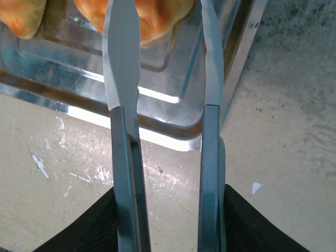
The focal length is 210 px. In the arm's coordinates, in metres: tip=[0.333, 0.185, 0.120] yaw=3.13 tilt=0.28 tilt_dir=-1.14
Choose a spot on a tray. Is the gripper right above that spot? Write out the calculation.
Tray: pixel (168, 78)
Where the gripper would land: (185, 133)
Error right in the picture ≈ -0.017 m
Error up in the picture ≈ 0.052 m
Picture right, in the arm's axes = (cos(yaw), sin(yaw)) = (cos(3.13), sin(3.13)) = (-1.000, 0.012)
Picture up, in the arm's axes = (-sin(yaw), cos(yaw)) = (-0.012, -1.000)
Move = error right × picture right + error up × picture up = -0.017 × (-1.000, 0.012) + 0.052 × (-0.012, -1.000) = (0.016, -0.052) m
Target = tip + move = (0.333, 0.185) + (0.016, -0.052) = (0.349, 0.133) m
Length of the move = √(0.016² + (-0.052)²) = 0.054 m
Lined up (within 0.02 m)? 0.054 ≥ 0.02, so no
